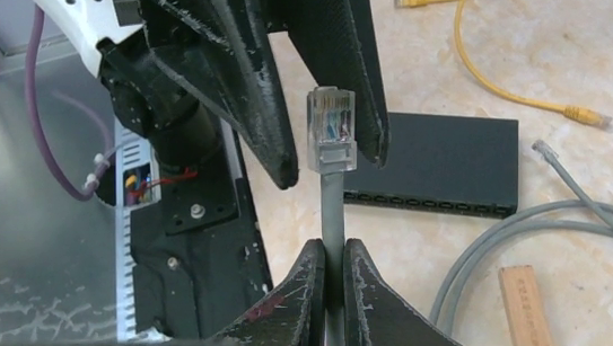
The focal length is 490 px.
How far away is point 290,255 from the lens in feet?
1.424

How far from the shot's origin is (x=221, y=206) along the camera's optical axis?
1.542 feet

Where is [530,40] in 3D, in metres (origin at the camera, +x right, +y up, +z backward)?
(0.261, 0.155, -0.548)

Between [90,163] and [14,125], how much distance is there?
14.3cm

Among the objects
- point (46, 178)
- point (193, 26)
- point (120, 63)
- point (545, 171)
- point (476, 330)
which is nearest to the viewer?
point (193, 26)

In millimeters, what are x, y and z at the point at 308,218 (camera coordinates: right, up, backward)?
(3, -42, -454)

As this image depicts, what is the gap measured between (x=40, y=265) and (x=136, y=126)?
162mm

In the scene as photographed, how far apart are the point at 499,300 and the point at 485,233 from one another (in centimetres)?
5.9

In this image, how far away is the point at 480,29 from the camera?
576mm

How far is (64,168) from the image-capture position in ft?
1.812

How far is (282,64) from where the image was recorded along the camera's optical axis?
23.71 inches

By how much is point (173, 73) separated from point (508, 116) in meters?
0.407

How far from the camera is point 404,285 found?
0.393 metres

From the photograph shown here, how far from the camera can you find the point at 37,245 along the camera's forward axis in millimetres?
490

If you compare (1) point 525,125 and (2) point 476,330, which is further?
(1) point 525,125

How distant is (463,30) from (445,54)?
0.159 ft

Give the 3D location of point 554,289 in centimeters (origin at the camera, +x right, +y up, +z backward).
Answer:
(19.6, -9.2, -36.5)

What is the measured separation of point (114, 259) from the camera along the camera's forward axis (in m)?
0.462

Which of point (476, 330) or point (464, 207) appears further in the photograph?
point (464, 207)

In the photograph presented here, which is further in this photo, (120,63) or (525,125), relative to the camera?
(525,125)

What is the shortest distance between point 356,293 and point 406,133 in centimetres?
38.0

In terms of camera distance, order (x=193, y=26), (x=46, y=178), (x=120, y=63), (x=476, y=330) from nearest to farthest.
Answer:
(x=193, y=26) < (x=476, y=330) < (x=120, y=63) < (x=46, y=178)

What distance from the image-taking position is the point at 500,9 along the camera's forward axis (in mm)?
593
